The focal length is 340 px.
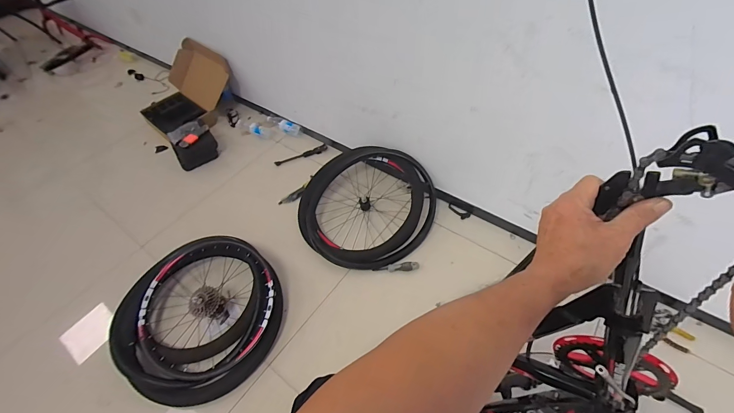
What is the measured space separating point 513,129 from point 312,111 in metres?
1.065

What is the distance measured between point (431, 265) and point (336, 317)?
409 millimetres

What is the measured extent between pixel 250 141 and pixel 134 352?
3.628 feet

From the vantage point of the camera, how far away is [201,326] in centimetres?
114.0

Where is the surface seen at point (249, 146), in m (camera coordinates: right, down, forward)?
(-0.630, -0.324, 1.816)

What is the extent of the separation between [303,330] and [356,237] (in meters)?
0.404

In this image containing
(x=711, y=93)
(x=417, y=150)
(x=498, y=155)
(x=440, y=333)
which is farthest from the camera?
(x=417, y=150)

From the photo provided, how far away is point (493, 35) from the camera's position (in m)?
0.928

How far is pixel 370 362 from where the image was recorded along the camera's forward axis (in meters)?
0.254

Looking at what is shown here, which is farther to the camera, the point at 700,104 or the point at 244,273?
the point at 244,273

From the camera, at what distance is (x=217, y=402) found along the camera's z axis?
1.061 metres

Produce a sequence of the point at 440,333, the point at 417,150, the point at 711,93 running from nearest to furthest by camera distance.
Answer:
the point at 440,333 → the point at 711,93 → the point at 417,150

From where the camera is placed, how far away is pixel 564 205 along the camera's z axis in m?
0.361

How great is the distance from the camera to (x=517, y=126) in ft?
3.560

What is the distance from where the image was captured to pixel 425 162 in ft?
4.704

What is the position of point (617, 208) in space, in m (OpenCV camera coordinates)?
(0.264, 0.002, 0.357)

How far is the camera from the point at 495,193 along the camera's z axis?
4.266 feet

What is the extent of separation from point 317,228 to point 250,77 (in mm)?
1105

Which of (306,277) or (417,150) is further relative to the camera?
(417,150)

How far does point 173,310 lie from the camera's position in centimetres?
127.5

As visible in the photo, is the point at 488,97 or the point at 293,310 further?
the point at 293,310

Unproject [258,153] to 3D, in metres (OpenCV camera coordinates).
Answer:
(-0.575, -0.281, 1.789)

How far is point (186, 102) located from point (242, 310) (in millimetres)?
1384
